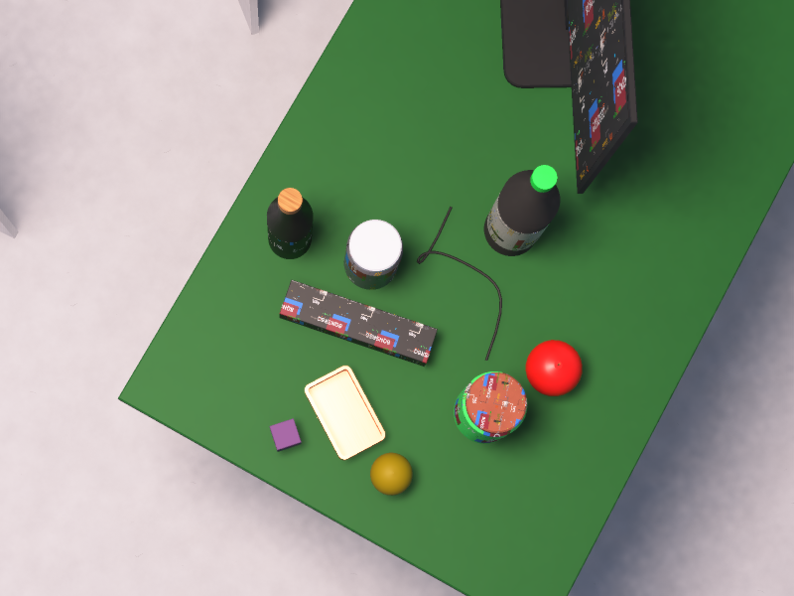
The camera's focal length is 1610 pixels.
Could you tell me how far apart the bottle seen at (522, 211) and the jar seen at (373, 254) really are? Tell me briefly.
Around 0.21 metres.
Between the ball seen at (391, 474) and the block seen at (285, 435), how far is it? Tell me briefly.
Just about 0.15 metres.
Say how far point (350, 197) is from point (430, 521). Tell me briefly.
Around 0.46 metres.
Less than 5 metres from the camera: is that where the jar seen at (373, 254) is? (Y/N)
Y
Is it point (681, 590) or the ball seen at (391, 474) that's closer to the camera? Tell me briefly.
I'd say the ball seen at (391, 474).
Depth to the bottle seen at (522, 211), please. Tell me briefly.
Around 2.03 metres.
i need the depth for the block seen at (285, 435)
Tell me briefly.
Looks like 2.14 metres.
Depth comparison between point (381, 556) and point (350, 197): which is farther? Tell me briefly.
point (381, 556)
